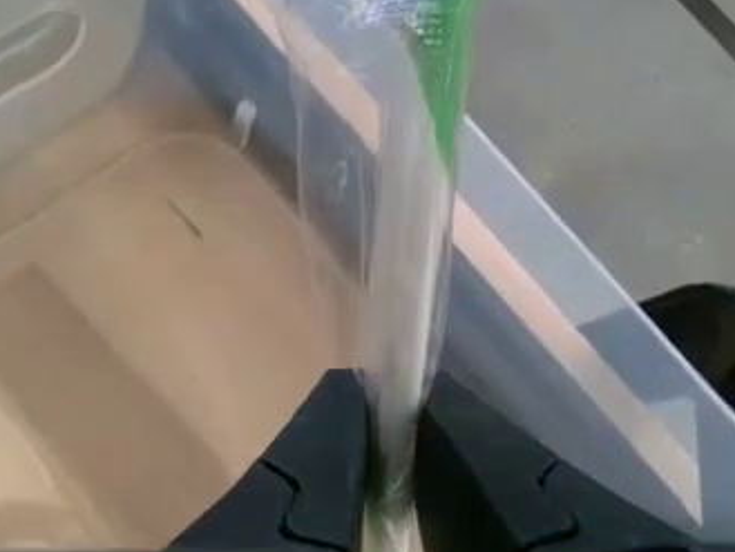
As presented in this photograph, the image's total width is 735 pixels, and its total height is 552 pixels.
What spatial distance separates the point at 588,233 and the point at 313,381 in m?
1.171

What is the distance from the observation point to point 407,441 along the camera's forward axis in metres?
0.092

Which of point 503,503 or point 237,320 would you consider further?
point 237,320

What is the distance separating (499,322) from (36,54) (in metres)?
0.130

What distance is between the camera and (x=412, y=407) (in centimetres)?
9.3

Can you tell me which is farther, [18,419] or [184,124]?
[184,124]

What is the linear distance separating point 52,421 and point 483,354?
115mm

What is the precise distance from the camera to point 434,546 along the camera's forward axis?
85 mm

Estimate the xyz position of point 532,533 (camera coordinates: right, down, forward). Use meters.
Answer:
(0.014, 0.021, 0.061)

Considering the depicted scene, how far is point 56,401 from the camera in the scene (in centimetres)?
18.0

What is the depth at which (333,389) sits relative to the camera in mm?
95

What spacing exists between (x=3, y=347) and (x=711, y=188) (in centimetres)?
144.8

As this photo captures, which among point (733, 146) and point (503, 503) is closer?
point (503, 503)

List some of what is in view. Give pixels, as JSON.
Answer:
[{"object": "clear wrapper", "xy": [412, 159]}, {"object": "clear bin", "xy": [43, 293]}]

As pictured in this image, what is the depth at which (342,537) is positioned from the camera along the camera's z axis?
0.060 metres

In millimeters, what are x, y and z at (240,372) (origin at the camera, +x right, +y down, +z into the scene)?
(-34, 26, 193)

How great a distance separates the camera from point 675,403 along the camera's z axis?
0.187m

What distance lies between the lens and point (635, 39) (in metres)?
1.462
